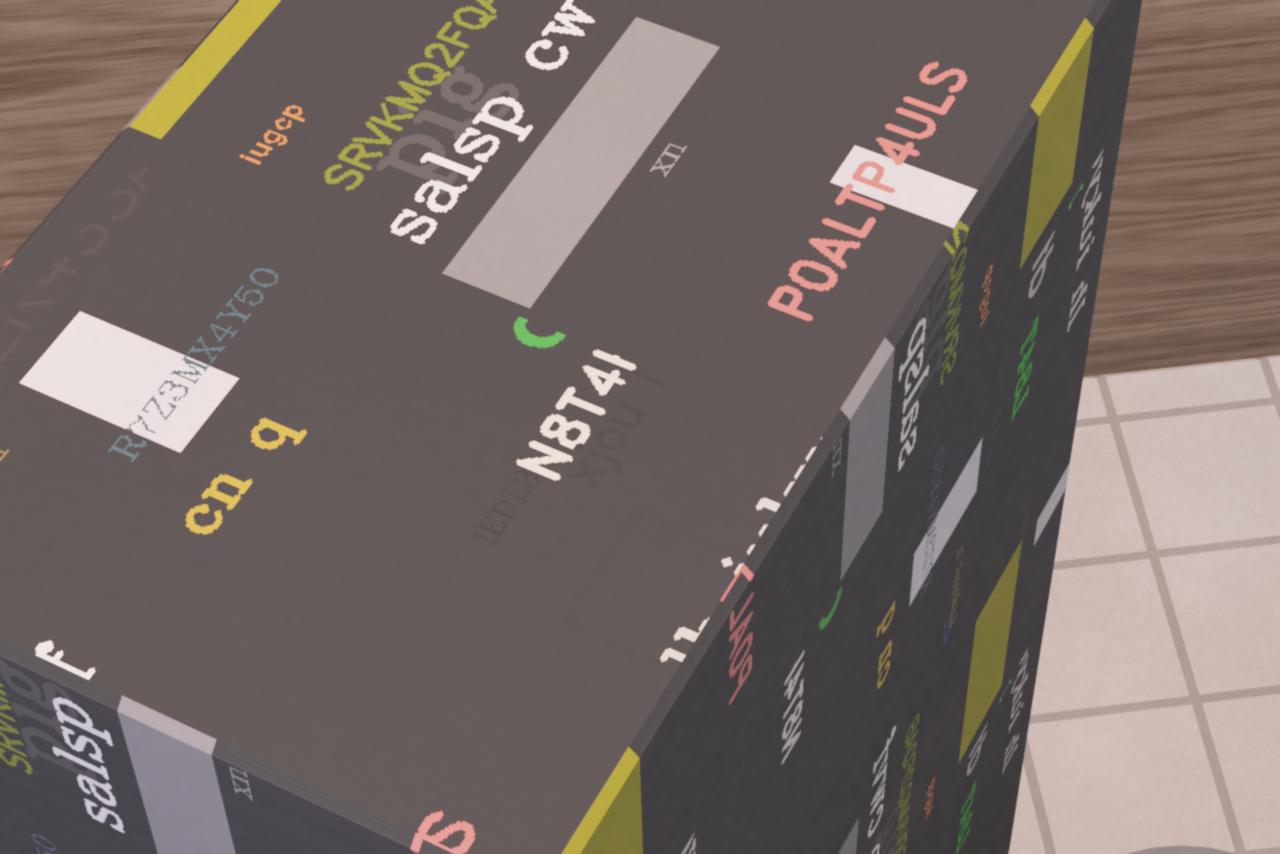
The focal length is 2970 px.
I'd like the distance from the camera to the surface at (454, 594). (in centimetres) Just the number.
20.0
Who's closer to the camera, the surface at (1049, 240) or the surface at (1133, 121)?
surface at (1049, 240)
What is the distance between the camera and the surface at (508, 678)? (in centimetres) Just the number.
19.6
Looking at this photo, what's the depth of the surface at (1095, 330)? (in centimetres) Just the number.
87.5
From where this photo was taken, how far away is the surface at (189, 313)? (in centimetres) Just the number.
21.6
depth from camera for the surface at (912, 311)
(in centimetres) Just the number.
21.6
